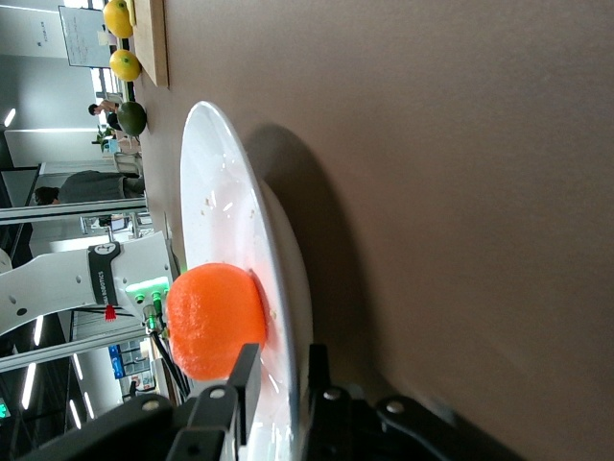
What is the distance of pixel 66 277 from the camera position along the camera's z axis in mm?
659

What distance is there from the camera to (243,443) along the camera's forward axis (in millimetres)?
134

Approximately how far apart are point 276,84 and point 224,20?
4.15 inches

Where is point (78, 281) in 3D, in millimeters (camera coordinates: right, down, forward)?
(-420, 90, 669)

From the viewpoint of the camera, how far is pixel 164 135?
0.647 metres

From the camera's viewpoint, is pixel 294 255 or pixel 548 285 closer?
pixel 548 285

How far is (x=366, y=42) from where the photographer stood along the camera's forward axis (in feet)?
0.410

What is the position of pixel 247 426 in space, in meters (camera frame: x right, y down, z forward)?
(-0.023, 0.071, 0.134)

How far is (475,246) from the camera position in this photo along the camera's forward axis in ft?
0.315

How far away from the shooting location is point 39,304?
0.639 metres

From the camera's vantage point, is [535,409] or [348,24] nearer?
[535,409]

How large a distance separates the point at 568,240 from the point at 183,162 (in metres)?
0.253

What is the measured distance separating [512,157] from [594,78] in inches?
0.82

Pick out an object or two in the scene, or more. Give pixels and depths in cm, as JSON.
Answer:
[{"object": "orange", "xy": [216, 321], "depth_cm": 21.5}, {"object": "plate", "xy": [216, 192], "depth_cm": 26.9}]

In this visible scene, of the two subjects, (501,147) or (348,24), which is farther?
(348,24)

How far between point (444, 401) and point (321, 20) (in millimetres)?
146

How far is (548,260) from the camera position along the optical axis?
8.0 cm

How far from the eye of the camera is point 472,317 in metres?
0.100
